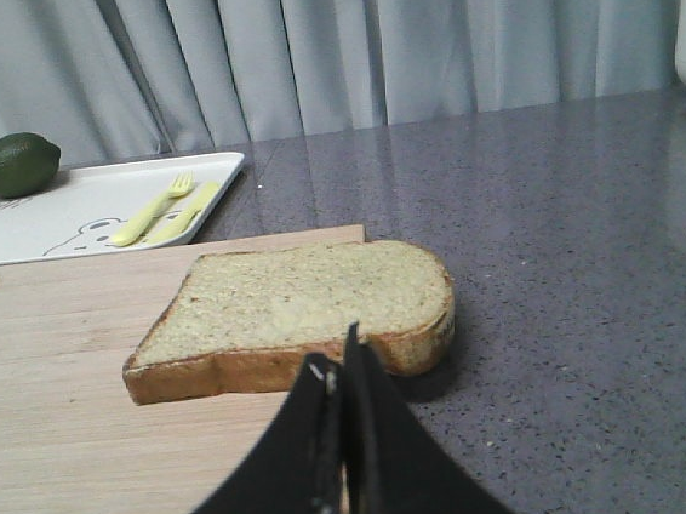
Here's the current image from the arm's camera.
Operator: Camera-to-spot at x=247, y=172 range?
Robot: 631 mm or so.
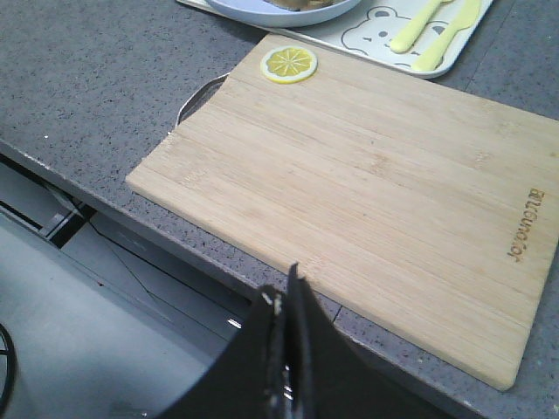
Operator: Camera-to-spot at x=265, y=301 range?
Robot: 101 mm or so.
